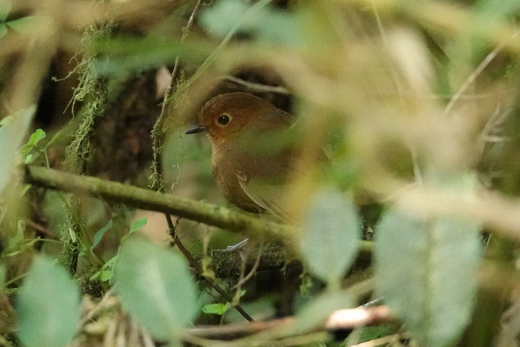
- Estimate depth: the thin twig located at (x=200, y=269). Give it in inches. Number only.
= 22
